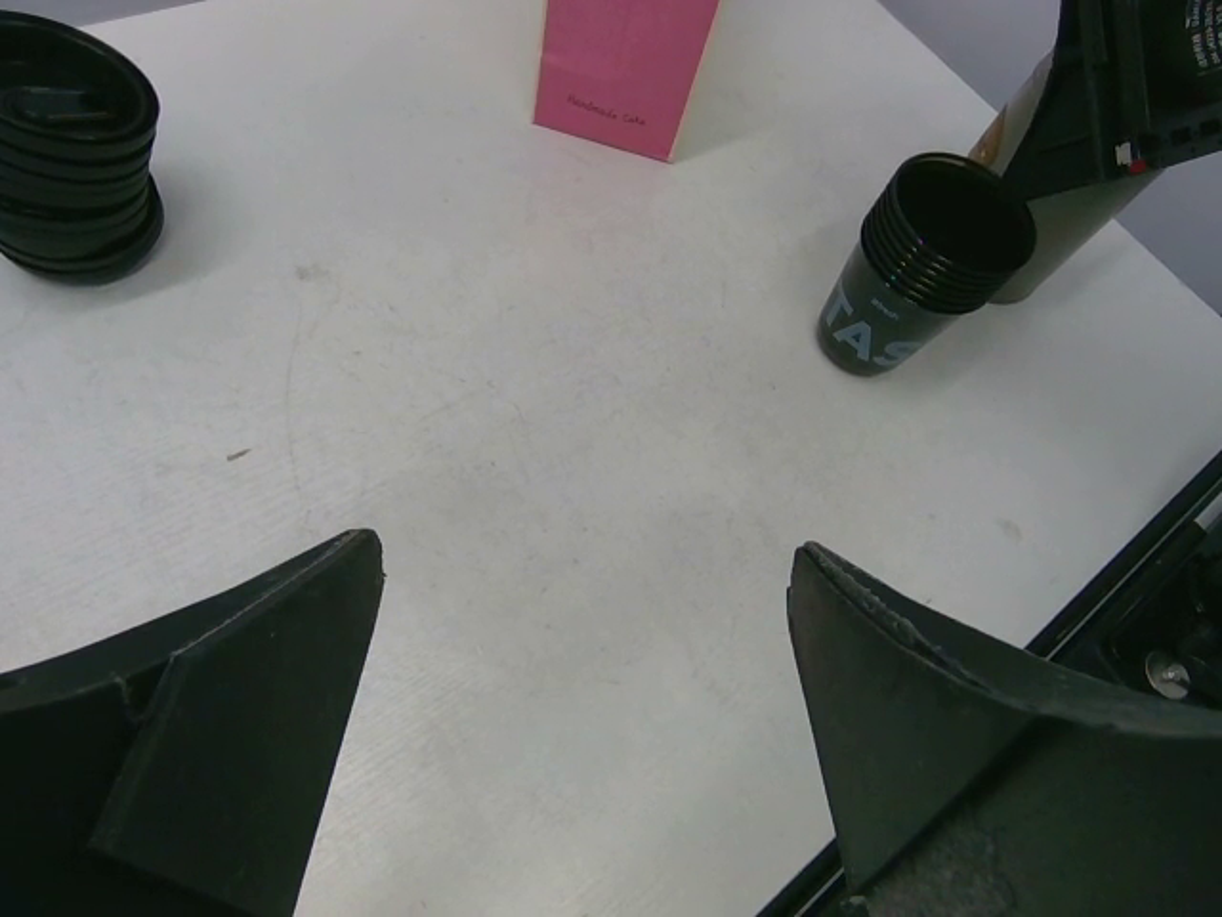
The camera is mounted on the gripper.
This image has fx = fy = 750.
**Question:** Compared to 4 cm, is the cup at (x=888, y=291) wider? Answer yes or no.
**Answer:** yes

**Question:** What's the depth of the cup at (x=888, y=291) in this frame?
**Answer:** approx. 434 mm

